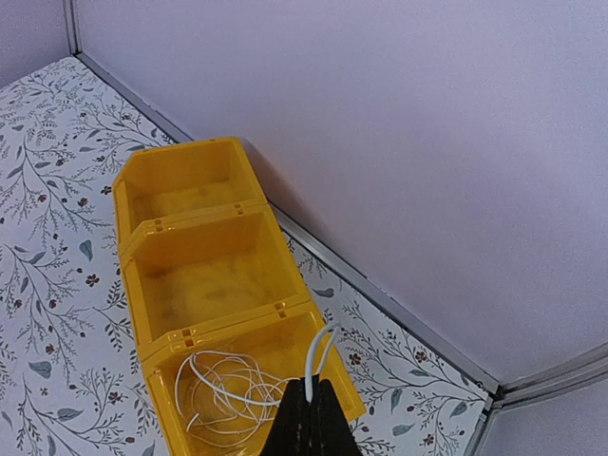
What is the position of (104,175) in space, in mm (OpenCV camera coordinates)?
(-302, -76, 418)

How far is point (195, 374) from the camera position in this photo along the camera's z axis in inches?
11.74

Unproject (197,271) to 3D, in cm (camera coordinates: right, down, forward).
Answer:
(-12.9, 5.4, 36.9)

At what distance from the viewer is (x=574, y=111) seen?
178mm

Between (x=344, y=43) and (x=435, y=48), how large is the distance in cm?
8.8

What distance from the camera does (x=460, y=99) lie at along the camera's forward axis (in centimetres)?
23.6

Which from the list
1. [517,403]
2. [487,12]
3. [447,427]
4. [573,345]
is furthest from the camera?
[517,403]

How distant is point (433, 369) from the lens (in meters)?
0.37

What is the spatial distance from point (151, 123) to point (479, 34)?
507 millimetres

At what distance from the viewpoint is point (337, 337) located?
369 millimetres

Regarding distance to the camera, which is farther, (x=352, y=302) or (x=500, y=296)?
(x=352, y=302)

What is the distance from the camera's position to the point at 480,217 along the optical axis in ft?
0.94

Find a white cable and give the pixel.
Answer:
[309,368]

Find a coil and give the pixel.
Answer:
(229, 389)

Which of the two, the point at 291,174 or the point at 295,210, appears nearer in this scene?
the point at 291,174

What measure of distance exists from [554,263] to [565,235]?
0.04 m

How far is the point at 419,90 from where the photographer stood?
0.839ft

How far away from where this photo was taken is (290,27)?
0.29 meters

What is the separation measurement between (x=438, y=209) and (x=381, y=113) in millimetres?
112
